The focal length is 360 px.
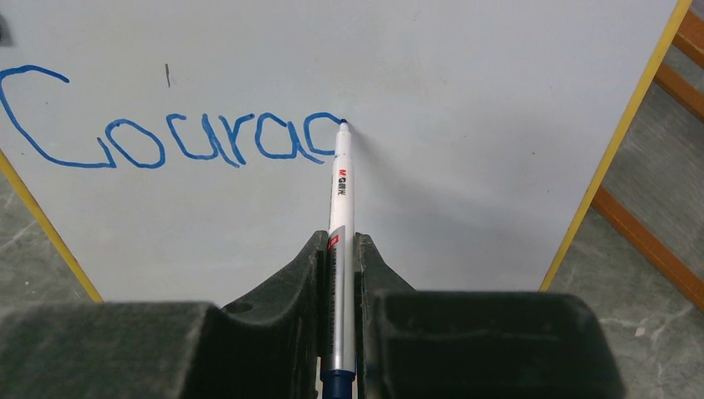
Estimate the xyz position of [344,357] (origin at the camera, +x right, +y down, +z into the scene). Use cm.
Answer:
(-0.4, 4.4, 9.9)

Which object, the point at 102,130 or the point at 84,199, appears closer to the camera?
the point at 102,130

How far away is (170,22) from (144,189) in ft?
0.324

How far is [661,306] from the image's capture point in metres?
0.353

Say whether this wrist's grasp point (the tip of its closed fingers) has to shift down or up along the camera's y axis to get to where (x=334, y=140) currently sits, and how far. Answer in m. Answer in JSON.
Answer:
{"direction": "up", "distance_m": 0.050}

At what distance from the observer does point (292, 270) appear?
10.5cm

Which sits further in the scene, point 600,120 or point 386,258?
point 386,258

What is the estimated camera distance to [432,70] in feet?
0.587

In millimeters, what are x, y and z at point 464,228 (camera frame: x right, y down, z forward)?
(71, 20, 244)

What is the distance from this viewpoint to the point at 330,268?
0.402 feet

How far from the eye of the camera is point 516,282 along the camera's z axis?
28.3 cm

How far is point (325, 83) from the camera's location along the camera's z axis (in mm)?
180

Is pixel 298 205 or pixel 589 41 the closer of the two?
pixel 589 41

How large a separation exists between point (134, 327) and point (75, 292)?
1.293 ft

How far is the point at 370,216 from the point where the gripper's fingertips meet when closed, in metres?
0.085

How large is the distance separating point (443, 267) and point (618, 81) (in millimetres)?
156

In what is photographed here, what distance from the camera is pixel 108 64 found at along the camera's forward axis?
168 millimetres

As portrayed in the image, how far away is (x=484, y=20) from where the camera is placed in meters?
0.166

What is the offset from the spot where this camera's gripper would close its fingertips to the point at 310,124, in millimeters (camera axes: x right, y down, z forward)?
(-20, -58, 44)

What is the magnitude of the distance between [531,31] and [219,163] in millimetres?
175

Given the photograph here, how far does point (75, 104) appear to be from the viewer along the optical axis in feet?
0.586

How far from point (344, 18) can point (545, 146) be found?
13.5 centimetres

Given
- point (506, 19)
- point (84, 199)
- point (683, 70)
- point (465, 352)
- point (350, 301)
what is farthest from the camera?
point (683, 70)

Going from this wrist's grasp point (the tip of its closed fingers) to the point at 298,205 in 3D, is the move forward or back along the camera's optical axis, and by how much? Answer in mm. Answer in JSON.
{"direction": "forward", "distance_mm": 75}

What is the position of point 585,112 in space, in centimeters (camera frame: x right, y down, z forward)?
(12.5, -4.7, 19.7)

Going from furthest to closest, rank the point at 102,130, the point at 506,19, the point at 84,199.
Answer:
the point at 84,199 > the point at 102,130 > the point at 506,19

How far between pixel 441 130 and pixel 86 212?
218mm
